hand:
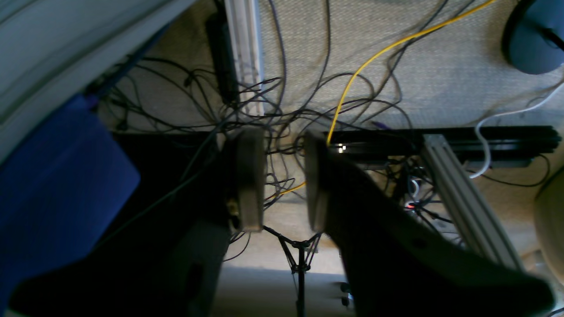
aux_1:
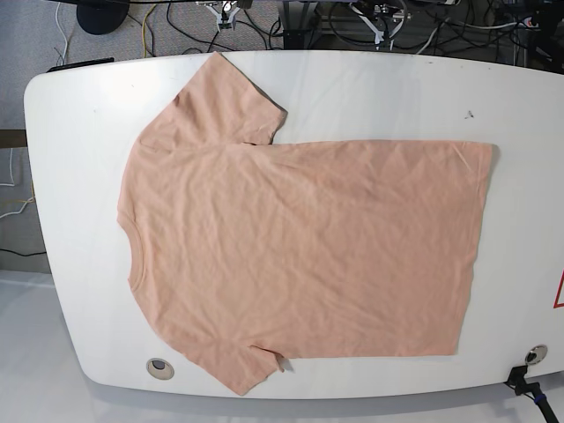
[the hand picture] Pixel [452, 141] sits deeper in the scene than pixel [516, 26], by 196 millimetres.
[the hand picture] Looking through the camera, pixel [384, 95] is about 696 millimetres away.
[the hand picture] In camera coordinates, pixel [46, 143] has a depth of 99 millimetres.
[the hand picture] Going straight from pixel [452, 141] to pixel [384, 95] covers 259 millimetres.
